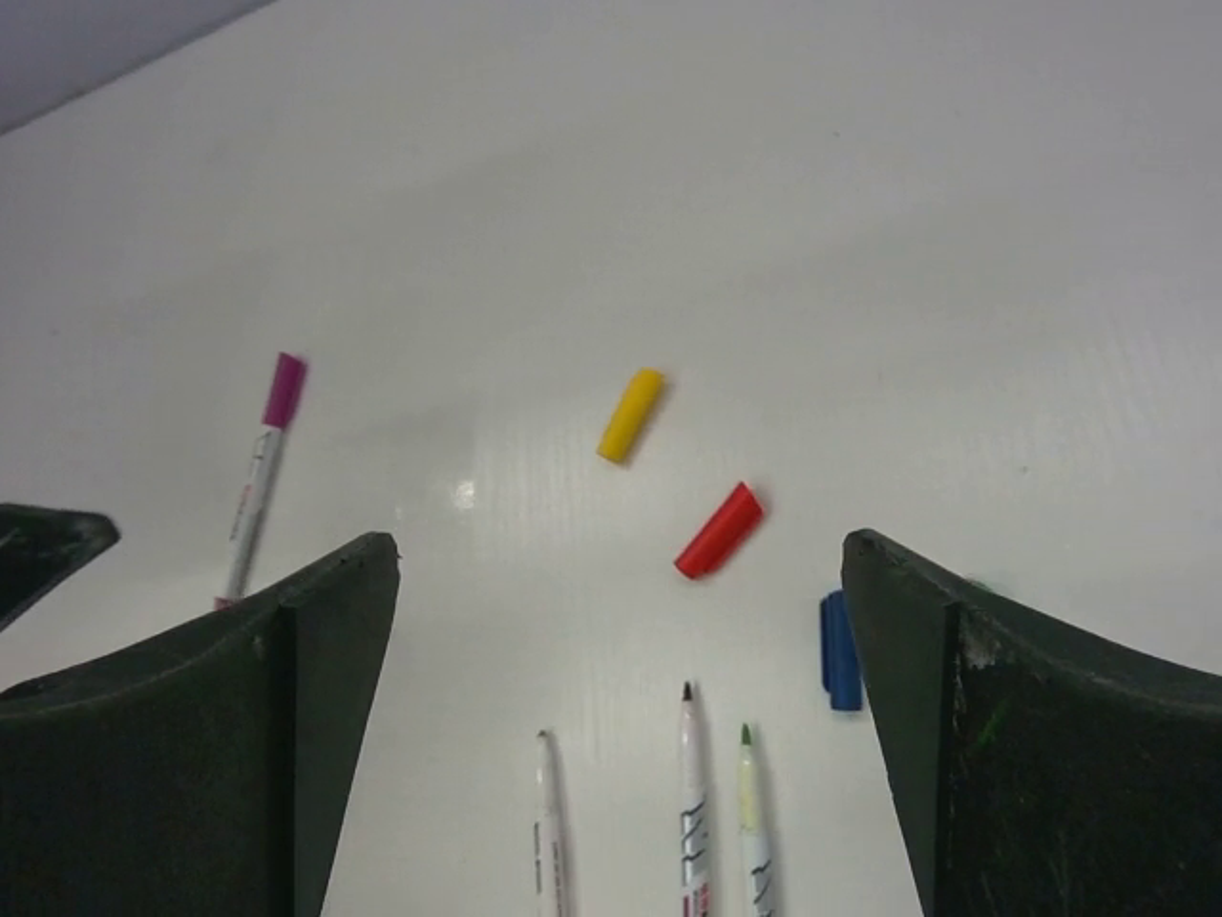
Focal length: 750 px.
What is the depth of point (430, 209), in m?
0.41
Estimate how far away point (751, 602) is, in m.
0.28
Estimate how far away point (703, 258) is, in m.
0.33
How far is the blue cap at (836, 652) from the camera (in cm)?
25.4
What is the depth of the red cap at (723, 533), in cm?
28.1
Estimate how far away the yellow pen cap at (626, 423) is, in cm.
31.9
